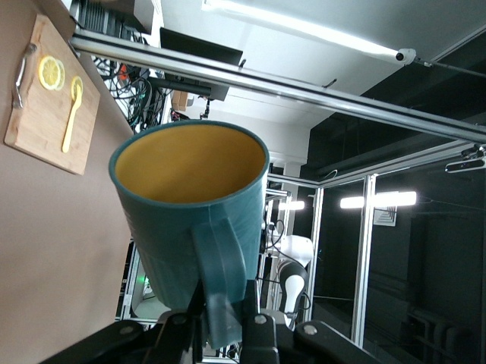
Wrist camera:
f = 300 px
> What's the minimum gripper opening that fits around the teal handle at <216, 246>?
0.7 inches
